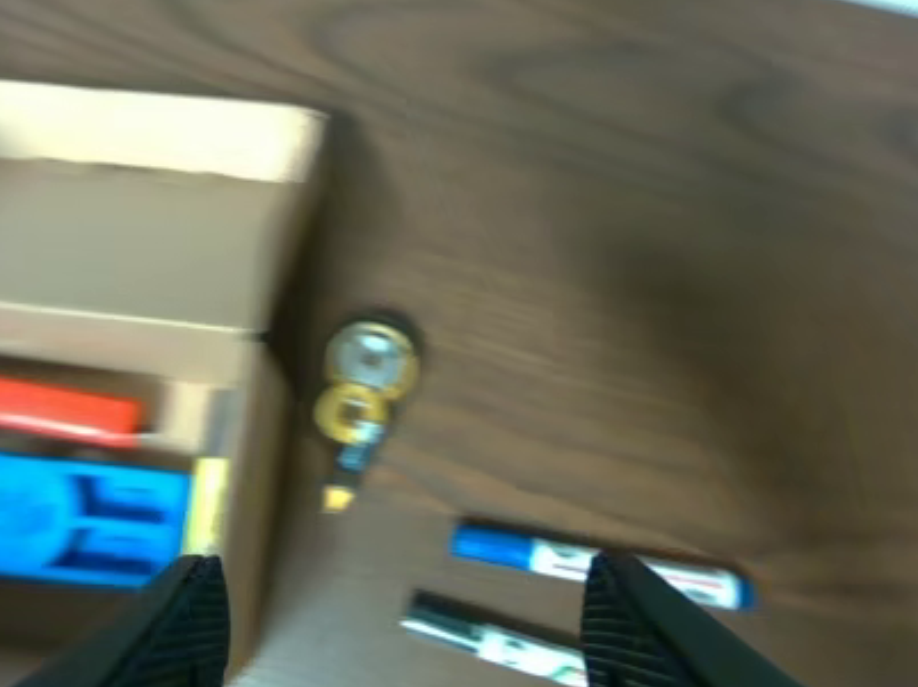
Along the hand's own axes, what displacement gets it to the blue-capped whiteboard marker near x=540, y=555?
Go 6.3cm right, 16.3cm down and 19.7cm forward.
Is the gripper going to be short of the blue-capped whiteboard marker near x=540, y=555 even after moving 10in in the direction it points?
no
